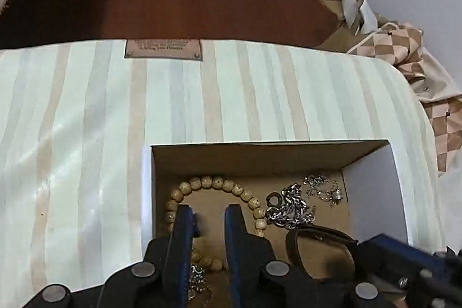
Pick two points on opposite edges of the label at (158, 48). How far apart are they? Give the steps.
Real span ~ 7.3 cm
Endpoints: (125, 47), (201, 50)
Span in the image = sqrt((201 - 125)**2 + (50 - 47)**2) = 76 px
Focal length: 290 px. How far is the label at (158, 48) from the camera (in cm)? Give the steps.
Distance from the camera = focal length * real span / span in the image = 290 * 7.3 / 76 = 27.9 cm
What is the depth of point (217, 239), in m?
0.209
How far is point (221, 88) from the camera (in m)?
0.259
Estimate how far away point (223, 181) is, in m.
0.219
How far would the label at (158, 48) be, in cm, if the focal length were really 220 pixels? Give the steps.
Distance from the camera = focal length * real span / span in the image = 220 * 7.3 / 76 = 21.1 cm
